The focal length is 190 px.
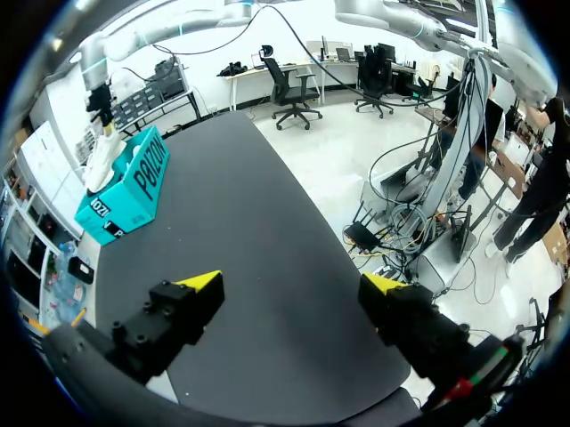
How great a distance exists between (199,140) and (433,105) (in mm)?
4852

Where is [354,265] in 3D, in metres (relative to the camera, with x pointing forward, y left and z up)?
(0.314, -0.118, -0.101)

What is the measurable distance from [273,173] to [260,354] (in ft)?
1.38

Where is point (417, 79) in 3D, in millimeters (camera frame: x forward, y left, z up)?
(2761, -2984, 3013)

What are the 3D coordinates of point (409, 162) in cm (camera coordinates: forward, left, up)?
(162.2, -126.0, 49.3)

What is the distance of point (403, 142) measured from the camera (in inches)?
73.93

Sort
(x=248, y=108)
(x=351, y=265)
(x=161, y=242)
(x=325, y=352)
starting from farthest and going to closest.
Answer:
(x=248, y=108), (x=161, y=242), (x=351, y=265), (x=325, y=352)

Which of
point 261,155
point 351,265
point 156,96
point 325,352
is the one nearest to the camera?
point 325,352

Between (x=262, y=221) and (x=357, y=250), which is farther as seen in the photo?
(x=357, y=250)

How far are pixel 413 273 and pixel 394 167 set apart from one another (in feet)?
3.77

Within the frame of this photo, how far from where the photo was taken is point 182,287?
2.81 inches

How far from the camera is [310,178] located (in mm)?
1583

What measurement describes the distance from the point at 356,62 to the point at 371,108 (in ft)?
3.05

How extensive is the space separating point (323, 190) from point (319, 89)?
2428 mm

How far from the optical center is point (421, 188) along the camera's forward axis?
985 millimetres

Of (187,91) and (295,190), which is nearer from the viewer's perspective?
(295,190)

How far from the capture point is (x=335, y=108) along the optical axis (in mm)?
2573

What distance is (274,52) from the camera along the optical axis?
223.0 centimetres

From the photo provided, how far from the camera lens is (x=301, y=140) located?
78.91 inches

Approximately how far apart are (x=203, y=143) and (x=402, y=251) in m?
1.11

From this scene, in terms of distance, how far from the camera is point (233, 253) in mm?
355

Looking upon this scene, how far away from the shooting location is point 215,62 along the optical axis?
2057mm

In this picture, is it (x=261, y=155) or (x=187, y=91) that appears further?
(x=187, y=91)
